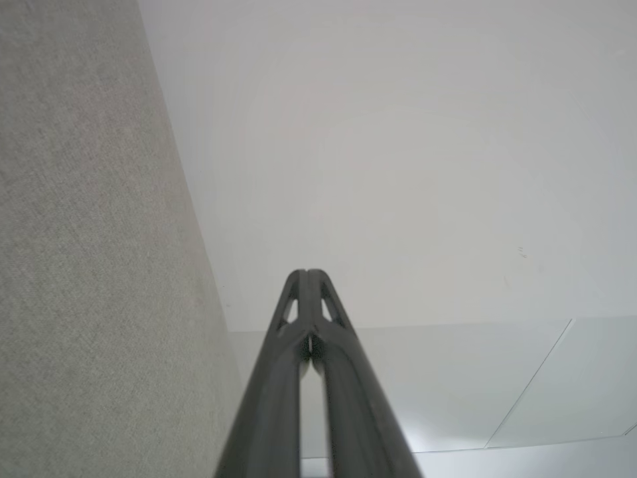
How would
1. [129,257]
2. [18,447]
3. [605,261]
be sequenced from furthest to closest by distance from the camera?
[605,261], [129,257], [18,447]

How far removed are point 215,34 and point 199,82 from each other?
0.239ft

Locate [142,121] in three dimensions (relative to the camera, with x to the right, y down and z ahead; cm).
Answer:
(-15.9, -10.6, 28.3)

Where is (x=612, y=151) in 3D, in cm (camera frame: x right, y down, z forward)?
(47.2, -14.0, 51.9)

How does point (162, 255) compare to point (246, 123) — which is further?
point (246, 123)

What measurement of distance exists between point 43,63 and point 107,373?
197 mm

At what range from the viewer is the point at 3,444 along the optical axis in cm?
14.5

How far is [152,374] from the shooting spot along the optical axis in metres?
0.28

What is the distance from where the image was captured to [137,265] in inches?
10.21

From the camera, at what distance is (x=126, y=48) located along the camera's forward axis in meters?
0.26

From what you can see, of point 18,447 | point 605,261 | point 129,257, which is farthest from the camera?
point 605,261

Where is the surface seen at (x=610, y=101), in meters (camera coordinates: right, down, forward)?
(0.429, -0.202, 0.469)

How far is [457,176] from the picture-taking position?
1.838ft

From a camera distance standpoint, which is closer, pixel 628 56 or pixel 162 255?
pixel 162 255

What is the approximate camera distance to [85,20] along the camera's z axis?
206 mm

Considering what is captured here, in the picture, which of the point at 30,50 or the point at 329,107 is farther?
the point at 329,107

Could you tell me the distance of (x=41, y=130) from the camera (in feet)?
0.55

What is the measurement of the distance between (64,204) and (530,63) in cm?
55.9

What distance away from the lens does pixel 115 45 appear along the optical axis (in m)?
0.24

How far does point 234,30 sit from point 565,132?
20.52 inches

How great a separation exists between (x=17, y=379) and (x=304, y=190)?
480mm

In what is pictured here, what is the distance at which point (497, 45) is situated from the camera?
433 mm

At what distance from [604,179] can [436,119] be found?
316 mm
